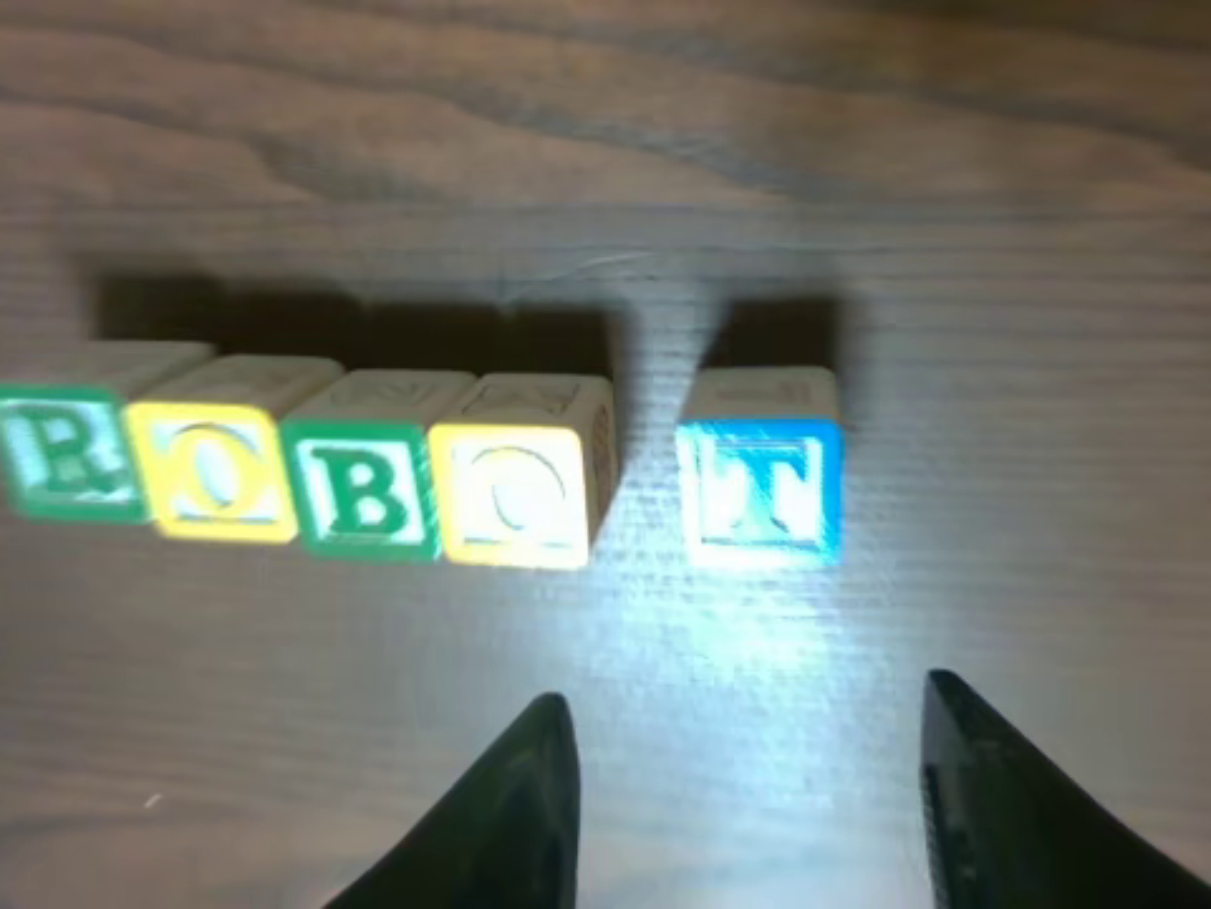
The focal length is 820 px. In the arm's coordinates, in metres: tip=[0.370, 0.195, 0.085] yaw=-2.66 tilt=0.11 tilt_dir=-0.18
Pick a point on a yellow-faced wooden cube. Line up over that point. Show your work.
Yellow-faced wooden cube: at (205, 433)
Spot straight below the gripper: (756, 513)
Gap right in the picture ≈ -0.107 m
Gap up in the picture ≈ 0.013 m
Picture right, in the arm's axes = (cos(yaw), sin(yaw)) = (cos(-2.66), sin(-2.66)) = (-0.886, -0.463)
Picture up, in the arm's axes = (-sin(yaw), cos(yaw)) = (0.463, -0.886)
Move = gap right · picture right + gap up · picture up = -0.107 · (-0.886, -0.463) + 0.013 · (0.463, -0.886) = (0.101, 0.038) m
Target = tip + move = (0.370, 0.195) + (0.101, 0.038) = (0.471, 0.233) m
Length of the move = √(0.101² + 0.038²) = 0.108 m
Lined up already (within 0.02 m)? 0.108 ≥ 0.02, so no
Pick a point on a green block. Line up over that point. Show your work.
Green block: at (54, 412)
Spot straight below the gripper: (756, 513)
Gap right in the picture ≈ -0.138 m
Gap up in the picture ≈ 0.017 m
Picture right, in the arm's axes = (cos(yaw), sin(yaw)) = (cos(-2.66), sin(-2.66)) = (-0.886, -0.463)
Picture up, in the arm's axes = (-sin(yaw), cos(yaw)) = (0.463, -0.886)
Move = gap right · picture right + gap up · picture up = -0.138 · (-0.886, -0.463) + 0.017 · (0.463, -0.886) = (0.130, 0.049) m
Target = tip + move = (0.370, 0.195) + (0.130, 0.049) = (0.500, 0.244) m
Length of the move = √(0.130² + 0.049²) = 0.139 m
Lined up already (within 0.02 m)? 0.139 ≥ 0.02, so no
